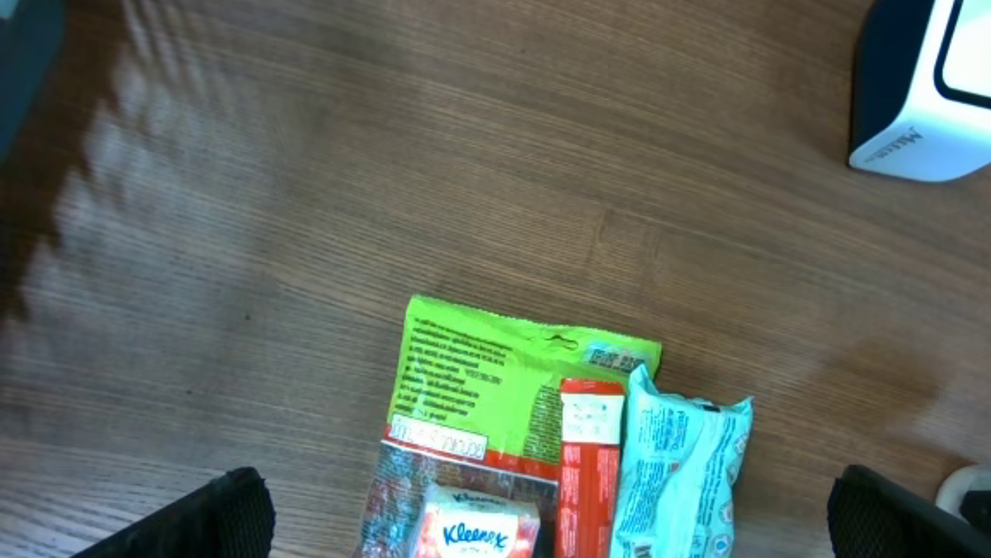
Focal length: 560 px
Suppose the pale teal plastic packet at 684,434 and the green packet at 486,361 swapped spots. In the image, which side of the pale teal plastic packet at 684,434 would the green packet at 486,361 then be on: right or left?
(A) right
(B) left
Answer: A
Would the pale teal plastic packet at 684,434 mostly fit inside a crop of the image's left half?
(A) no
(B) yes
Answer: A
